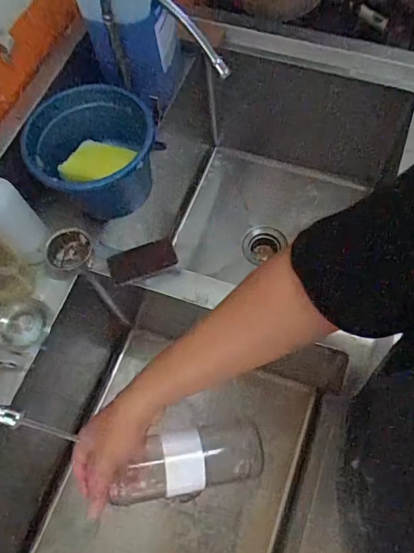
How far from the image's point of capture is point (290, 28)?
860 millimetres

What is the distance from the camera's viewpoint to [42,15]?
65.6 centimetres

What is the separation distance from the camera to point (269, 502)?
78.8cm

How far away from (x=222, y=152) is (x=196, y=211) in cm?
15.0

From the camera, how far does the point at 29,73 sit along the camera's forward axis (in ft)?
2.269

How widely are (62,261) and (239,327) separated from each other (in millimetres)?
382

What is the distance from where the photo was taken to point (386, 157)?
1.070m

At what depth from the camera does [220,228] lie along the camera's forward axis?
107.6 cm

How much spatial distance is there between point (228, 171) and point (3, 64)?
51.5cm

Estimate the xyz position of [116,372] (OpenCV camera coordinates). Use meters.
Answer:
(-0.197, 0.213, 0.952)

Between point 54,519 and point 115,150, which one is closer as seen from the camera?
point 115,150

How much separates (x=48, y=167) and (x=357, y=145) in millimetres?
723

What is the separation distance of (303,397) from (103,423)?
48.3cm

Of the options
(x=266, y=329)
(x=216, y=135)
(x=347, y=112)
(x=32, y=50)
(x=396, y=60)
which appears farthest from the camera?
(x=216, y=135)

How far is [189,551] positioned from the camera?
78.5cm

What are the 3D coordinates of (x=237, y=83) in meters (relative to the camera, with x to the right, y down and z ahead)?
(0.069, -0.407, 0.943)

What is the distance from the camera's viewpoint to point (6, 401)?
25.33 inches

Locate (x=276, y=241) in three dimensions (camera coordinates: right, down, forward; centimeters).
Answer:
(17.7, -8.6, 107.6)

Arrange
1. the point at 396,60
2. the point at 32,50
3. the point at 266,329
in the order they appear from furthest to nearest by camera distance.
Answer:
the point at 396,60, the point at 32,50, the point at 266,329

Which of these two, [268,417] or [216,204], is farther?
[216,204]

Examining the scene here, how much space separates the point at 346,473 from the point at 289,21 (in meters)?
0.812

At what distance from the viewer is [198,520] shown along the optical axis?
80.7 cm

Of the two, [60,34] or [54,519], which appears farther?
[54,519]
